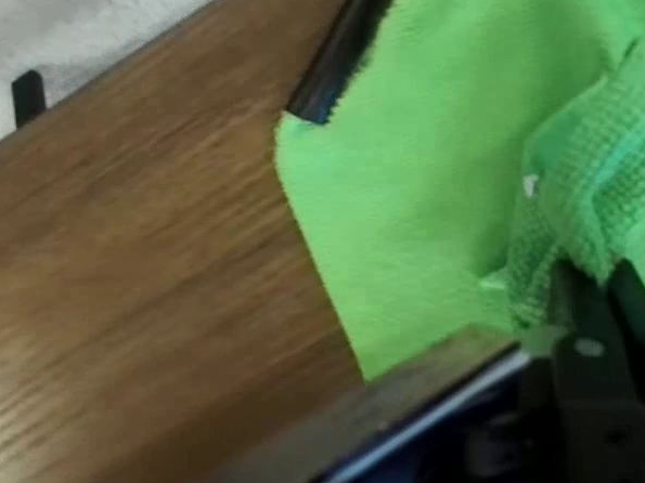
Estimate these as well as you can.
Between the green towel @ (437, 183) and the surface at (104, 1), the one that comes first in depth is the green towel @ (437, 183).
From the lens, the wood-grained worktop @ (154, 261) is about 25.9 centimetres away.
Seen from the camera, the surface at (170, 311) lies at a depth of 26.4 centimetres.
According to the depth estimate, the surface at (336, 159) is 23.7 centimetres from the camera.
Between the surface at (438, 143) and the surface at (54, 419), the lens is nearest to the surface at (438, 143).
